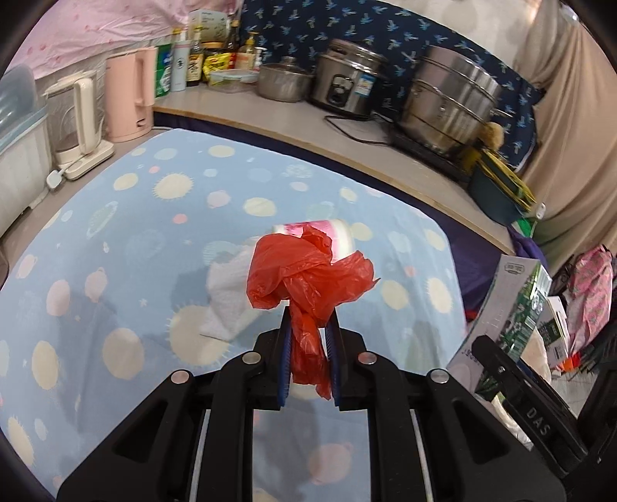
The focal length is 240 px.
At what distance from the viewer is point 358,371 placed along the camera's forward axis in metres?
0.07

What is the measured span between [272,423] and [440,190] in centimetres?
59.0

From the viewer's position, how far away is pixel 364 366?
7.1 cm

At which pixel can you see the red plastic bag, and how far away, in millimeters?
[309, 270], 110 millimeters

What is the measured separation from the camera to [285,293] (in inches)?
4.46

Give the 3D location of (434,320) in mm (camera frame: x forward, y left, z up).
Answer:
(290, -175, -98)

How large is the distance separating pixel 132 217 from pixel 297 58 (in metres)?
1.01

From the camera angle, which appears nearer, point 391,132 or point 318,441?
point 318,441

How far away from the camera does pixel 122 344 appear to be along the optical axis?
6.35 inches

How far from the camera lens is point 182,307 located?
209mm

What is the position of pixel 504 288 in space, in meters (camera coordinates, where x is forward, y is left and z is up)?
(0.142, -0.158, -0.031)

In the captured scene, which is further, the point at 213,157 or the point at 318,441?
the point at 213,157

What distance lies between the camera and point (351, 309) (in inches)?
10.50

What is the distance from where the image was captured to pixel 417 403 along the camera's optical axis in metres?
0.06

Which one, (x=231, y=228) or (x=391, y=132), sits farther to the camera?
(x=391, y=132)

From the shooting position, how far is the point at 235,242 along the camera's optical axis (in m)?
0.28

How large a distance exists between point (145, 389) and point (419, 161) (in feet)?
2.50

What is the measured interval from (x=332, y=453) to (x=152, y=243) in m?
0.30

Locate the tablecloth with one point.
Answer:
(116,216)

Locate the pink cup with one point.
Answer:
[339, 236]
